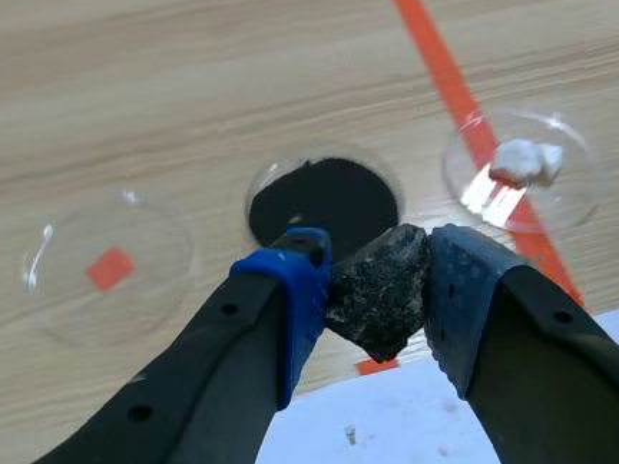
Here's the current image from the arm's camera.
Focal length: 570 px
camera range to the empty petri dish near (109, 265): 30.6 cm
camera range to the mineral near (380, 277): 14.0 cm
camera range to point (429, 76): 37.4 cm
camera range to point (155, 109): 36.5 cm
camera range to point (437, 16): 40.5 cm
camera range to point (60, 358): 28.0 cm
